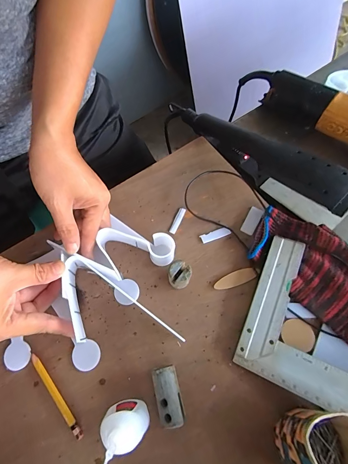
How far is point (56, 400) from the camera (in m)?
0.296
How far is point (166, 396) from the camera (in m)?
0.271
